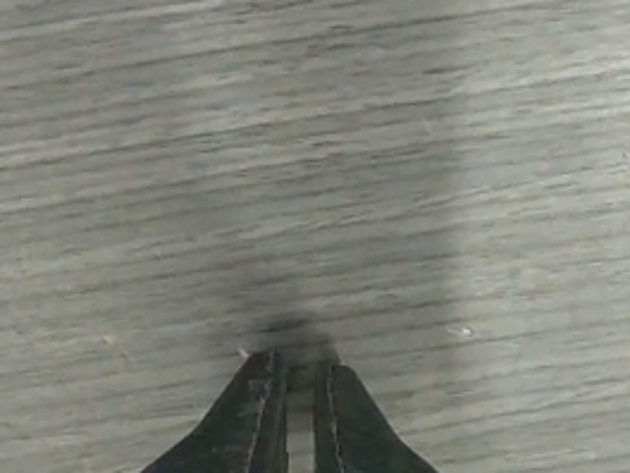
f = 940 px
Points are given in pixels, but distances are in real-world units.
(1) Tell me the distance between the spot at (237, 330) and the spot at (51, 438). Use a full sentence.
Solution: The spot at (51, 438) lies at a distance from the spot at (237, 330) of about 37 mm.
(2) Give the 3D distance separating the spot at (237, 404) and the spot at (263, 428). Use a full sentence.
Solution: The estimated distance from the spot at (263, 428) to the spot at (237, 404) is 6 mm.
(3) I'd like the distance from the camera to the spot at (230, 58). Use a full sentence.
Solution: The range from the camera to the spot at (230, 58) is 134 mm.
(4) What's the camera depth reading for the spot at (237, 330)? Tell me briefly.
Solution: The spot at (237, 330) sits 147 mm from the camera.
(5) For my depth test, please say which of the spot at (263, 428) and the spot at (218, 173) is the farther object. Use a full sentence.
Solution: Of the spot at (263, 428) and the spot at (218, 173), the more remote from the camera is the spot at (218, 173).
